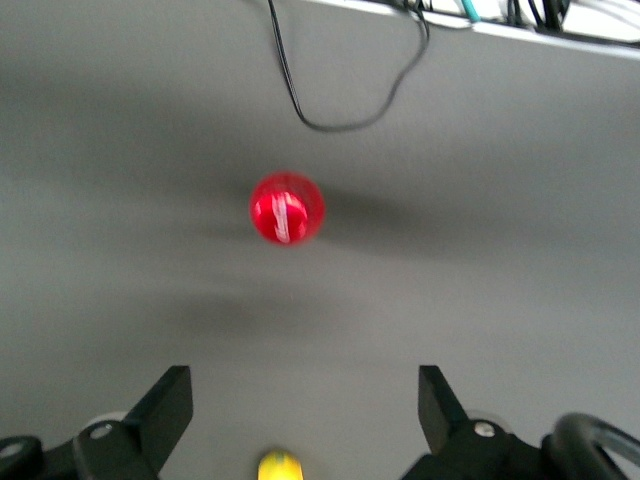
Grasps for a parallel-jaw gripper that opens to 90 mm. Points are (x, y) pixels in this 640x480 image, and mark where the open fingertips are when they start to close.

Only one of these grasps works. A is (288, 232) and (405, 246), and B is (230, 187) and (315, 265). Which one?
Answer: B

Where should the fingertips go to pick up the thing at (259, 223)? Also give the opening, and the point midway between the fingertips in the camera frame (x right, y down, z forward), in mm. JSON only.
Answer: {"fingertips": [[239, 190], [328, 238]], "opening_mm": 59, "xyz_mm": [-23, -15, 228]}

